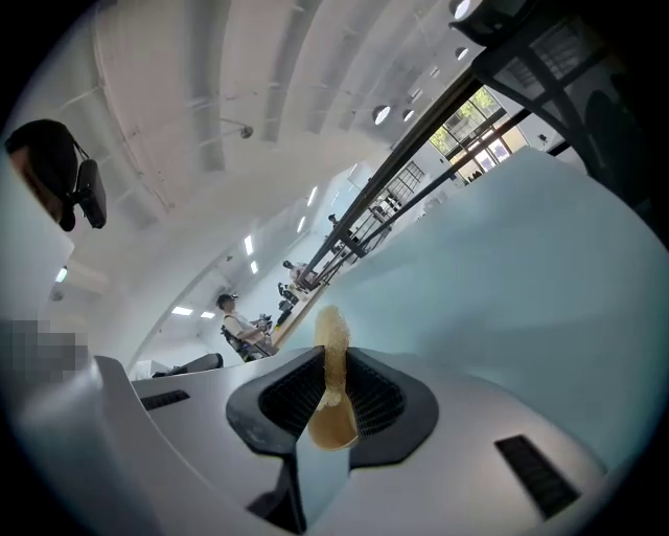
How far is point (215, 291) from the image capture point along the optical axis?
5217 mm

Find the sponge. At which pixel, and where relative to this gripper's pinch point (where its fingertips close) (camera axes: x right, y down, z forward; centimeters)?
(331, 341), offset (0.6, -0.3, -0.1)

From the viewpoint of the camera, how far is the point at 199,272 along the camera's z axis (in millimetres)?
2183

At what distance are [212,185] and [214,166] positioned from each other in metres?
0.457

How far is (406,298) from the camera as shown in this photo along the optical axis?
12.33 inches

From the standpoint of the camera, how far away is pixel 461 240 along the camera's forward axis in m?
0.276

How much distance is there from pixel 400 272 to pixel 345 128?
651.7cm

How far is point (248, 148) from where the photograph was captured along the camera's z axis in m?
2.691

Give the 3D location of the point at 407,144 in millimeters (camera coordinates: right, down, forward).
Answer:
(345, -586, 579)

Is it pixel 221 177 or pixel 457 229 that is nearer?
pixel 457 229

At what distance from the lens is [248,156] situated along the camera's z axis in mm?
2859

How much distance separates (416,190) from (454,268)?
7256mm

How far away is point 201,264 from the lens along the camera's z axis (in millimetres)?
2229

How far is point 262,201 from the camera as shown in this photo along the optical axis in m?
2.983

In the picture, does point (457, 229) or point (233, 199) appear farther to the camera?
point (233, 199)

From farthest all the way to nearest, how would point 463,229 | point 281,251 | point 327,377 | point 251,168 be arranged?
1. point 281,251
2. point 251,168
3. point 463,229
4. point 327,377

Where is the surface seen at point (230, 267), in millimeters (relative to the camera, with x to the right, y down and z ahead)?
(-3737, -109, 5123)

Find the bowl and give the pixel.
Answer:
(331, 427)

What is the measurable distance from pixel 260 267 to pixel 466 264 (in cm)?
719.1
